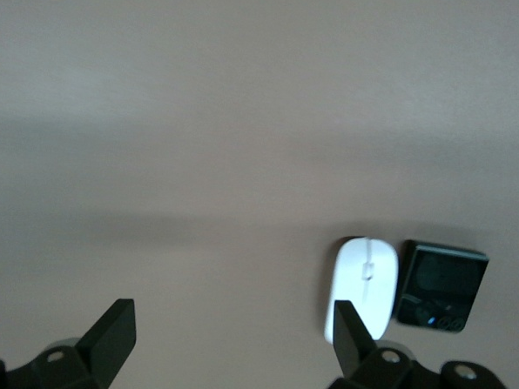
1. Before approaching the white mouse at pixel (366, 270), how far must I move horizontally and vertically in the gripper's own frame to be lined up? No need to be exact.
right by 11 centimetres and down by 2 centimetres
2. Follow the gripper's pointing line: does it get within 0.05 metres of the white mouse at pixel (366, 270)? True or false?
false
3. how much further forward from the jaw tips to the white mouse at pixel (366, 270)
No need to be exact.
14 centimetres
